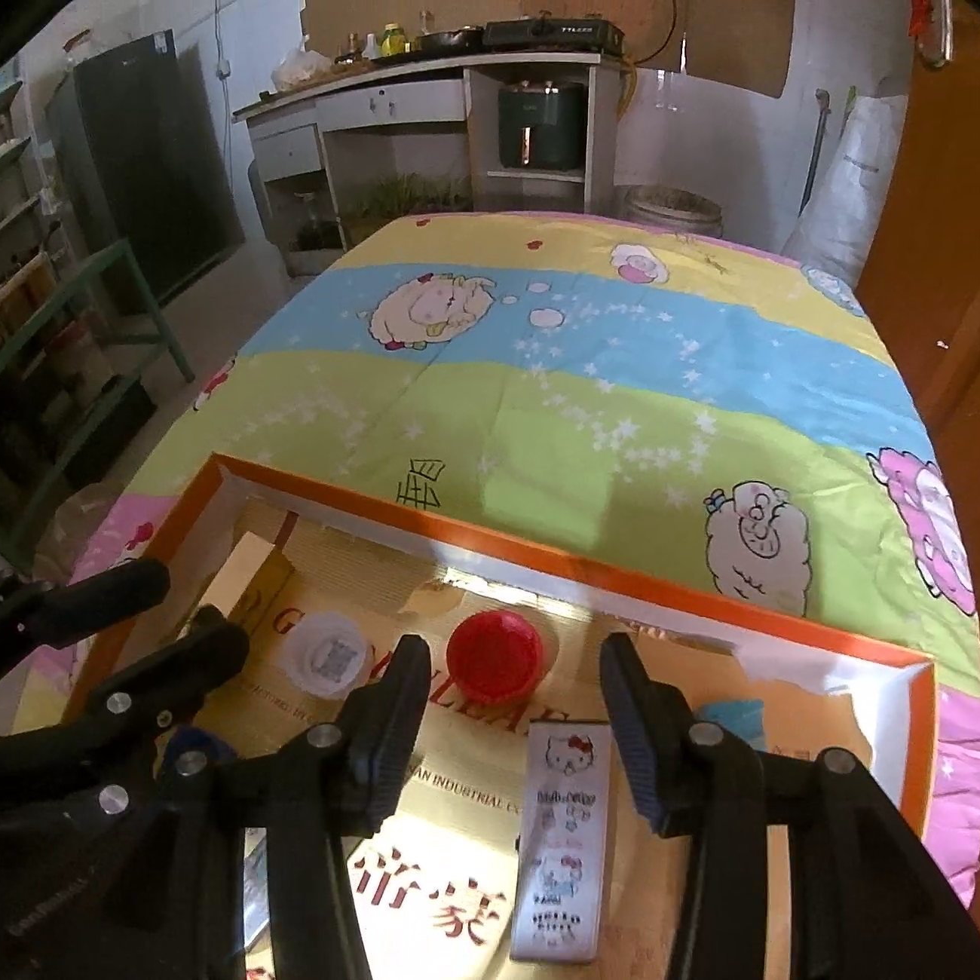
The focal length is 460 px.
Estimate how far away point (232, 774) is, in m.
0.065
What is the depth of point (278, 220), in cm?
128.5
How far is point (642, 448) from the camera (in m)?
0.205
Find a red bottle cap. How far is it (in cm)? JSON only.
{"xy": [495, 651], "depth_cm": 14.3}
